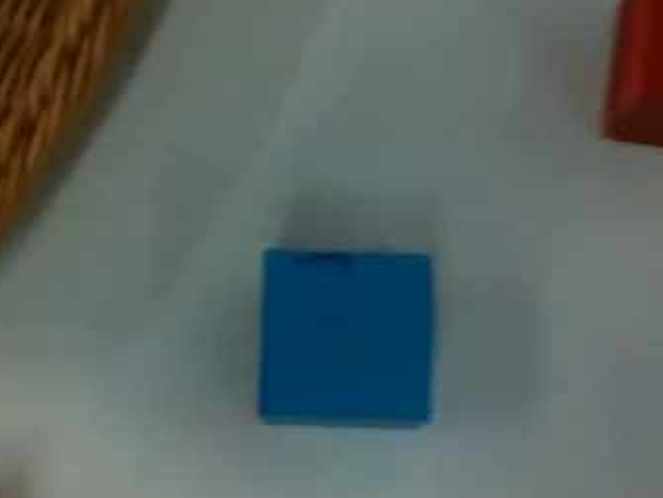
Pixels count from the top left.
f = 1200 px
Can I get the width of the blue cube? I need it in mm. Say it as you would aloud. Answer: forty-nine millimetres
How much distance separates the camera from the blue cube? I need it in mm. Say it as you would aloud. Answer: three hundred forty-four millimetres
